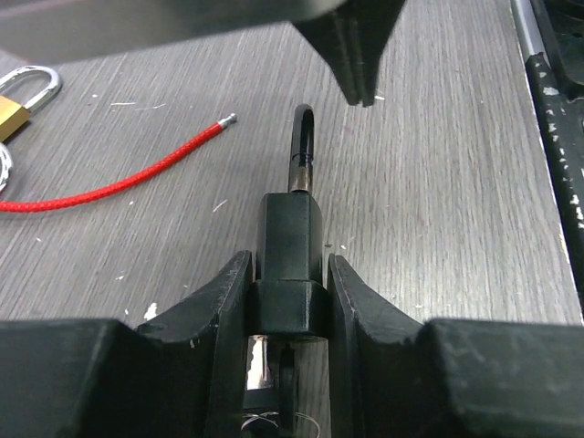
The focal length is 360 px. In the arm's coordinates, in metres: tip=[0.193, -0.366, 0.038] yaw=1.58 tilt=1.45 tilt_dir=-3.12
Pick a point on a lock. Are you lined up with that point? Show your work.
Lock: pixel (15, 114)
Spot straight below the gripper: (286, 261)
Offset right in the image: about -0.175 m
Offset up in the image: about 0.112 m
Image right, in the arm's axes = (cos(yaw), sin(yaw)) = (cos(1.58), sin(1.58)) = (-0.009, 1.000)
Image up, in the arm's axes = (-sin(yaw), cos(yaw)) = (-1.000, -0.009)
Move = offset right * image right + offset up * image up = -0.175 * (-0.009, 1.000) + 0.112 * (-1.000, -0.009) = (-0.110, -0.176) m
New position = tip + move = (0.193, -0.366) + (-0.110, -0.176) = (0.083, -0.542) m
Distance to move = sqrt((-0.110)^2 + (-0.176)^2) = 0.208 m
Lined up (within 0.02 m)? 0.208 >= 0.02, so no
